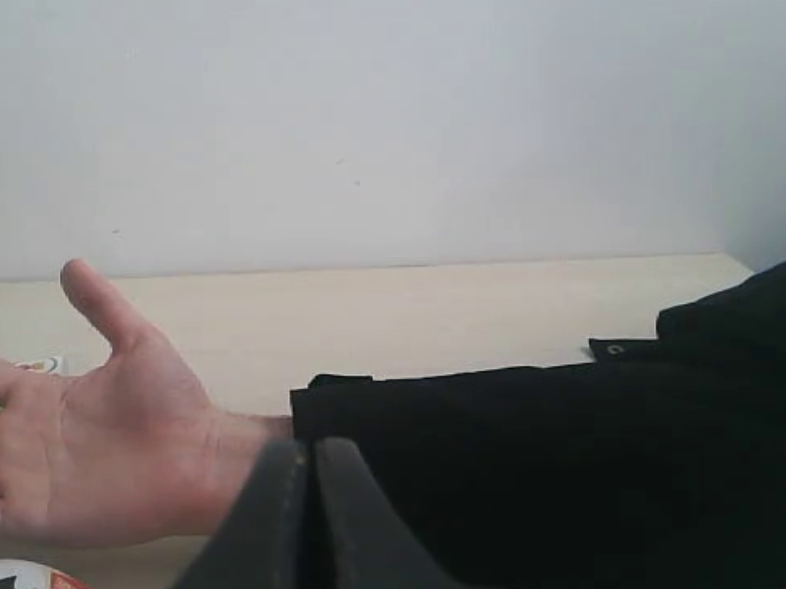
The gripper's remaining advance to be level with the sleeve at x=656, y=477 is 7 inches.
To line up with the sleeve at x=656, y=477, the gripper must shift right.
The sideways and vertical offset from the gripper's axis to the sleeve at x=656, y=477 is 6 inches to the right and 5 inches down.
